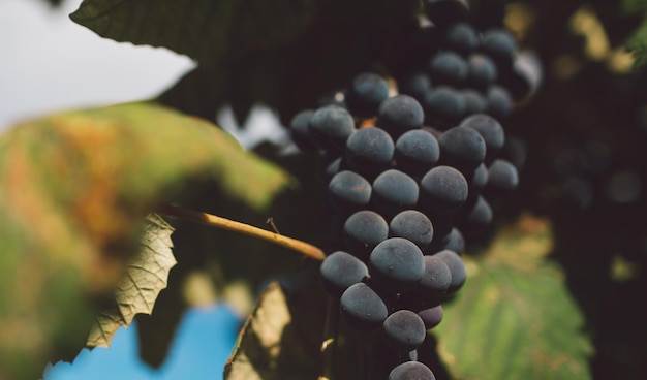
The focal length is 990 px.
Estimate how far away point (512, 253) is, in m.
0.37
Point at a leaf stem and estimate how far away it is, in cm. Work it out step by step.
Position in the image: (243, 229)
Edges: (162, 207), (324, 254)
Size in the image = √((324 - 162)² + (254 - 207)²) = 169 px
True size ≈ 4.7 cm
Distance from the camera = focal length · true size / size in the image = 990 · 4.7 / 169 = 27.5 cm
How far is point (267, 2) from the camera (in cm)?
32.9
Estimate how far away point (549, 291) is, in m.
0.34
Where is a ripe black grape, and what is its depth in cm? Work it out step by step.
Position in the image: (396, 264)
Edges: (370, 255), (423, 274)
Size in the image = √((423 - 370)² + (274 - 255)²) = 56 px
True size ≈ 1.5 cm
Distance from the camera = focal length · true size / size in the image = 990 · 1.5 / 56 = 26.5 cm
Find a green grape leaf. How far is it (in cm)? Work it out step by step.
Position in the image: (137, 282)
Edges: (101, 346), (170, 225)
Size in the image = √((170 - 101)² + (346 - 225)²) = 139 px
True size ≈ 4.0 cm
Distance from the camera = focal length · true size / size in the image = 990 · 4.0 / 139 = 28.5 cm
